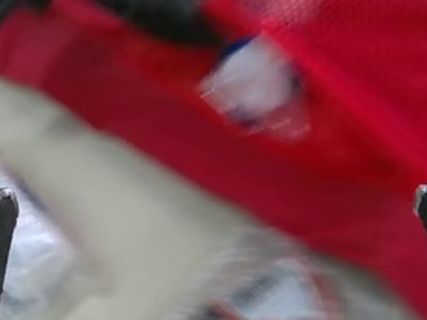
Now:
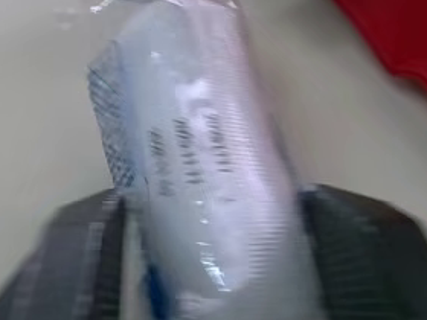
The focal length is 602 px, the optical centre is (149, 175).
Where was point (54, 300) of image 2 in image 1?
on the gripper
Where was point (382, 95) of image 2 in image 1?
[88, 148]
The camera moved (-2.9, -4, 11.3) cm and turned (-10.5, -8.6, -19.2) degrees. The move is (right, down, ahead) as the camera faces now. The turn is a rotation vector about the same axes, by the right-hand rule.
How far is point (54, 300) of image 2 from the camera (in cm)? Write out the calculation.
In image 1: it moves with the camera, so can't triangulate
Depth by eye ~ 6.6 cm
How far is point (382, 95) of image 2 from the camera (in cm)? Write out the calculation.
In image 1: (88, 148)
Lens distortion: small
With the camera's turn undone = (88, 148) rotated by (10.5, 8.6, 19.2) degrees = (208, 33)
Shift in x = 208 - 382 = -174 px
Pixels from centre = 208 - 149 = 59 px
Depth = (focal length * move right - pixels from centre * move ahead) / shift = (602 * (-2.9) - 59 * 11.3) / (-174) = (-1745.8 - 666.7) / (-174) = -2412.5 / (-174) = 13.9 cm
